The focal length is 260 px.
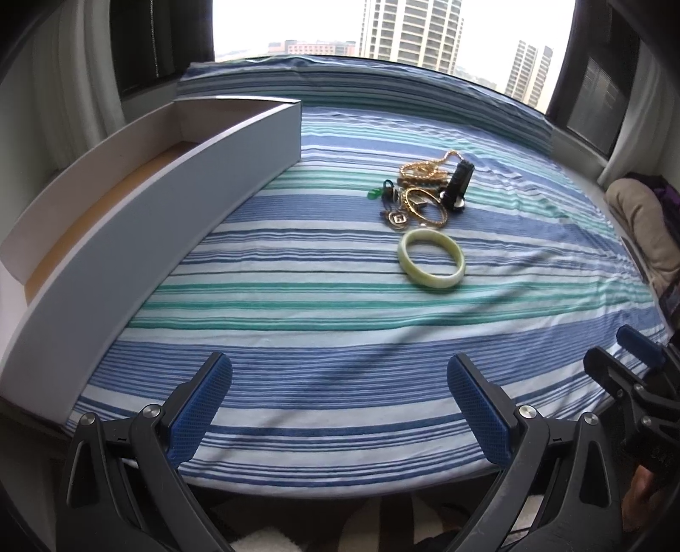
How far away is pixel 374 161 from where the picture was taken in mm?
389

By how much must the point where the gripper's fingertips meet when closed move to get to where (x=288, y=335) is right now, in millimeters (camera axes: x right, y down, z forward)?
(-40, 9, 77)

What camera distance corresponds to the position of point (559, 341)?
21.5cm

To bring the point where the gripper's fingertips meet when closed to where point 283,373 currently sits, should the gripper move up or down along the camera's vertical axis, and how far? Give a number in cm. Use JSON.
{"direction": "down", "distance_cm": 3.6}

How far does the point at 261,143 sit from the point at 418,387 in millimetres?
308

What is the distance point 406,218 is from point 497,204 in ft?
0.63

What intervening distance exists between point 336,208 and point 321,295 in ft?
0.41

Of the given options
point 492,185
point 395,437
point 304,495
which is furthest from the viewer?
point 492,185

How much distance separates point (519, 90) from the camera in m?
0.60

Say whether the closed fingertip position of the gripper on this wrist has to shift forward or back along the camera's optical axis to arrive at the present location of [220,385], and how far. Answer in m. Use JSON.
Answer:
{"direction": "back", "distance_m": 0.034}

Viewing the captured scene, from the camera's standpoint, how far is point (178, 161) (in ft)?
0.62

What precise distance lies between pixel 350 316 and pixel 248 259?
0.377 ft

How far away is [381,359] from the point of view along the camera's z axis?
0.20 m

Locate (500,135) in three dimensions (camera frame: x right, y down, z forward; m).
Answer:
(0.504, -0.450, 0.603)

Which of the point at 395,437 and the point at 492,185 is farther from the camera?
the point at 492,185

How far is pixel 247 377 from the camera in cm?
18.2

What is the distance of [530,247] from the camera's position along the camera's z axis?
0.992ft

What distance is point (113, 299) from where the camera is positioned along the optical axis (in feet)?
0.56

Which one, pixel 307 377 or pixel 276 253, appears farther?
pixel 276 253

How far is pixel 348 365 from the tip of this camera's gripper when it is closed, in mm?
69

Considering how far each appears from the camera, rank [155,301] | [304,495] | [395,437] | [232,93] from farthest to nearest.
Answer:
[232,93] > [155,301] > [395,437] > [304,495]

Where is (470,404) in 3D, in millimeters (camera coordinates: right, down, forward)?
(51, 47, 83)

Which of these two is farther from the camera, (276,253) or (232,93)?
(232,93)

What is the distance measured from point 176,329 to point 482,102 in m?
0.86

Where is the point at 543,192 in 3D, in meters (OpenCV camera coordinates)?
(0.458, -0.196, 0.425)

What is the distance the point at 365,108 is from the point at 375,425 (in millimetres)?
681

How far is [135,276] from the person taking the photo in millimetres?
190
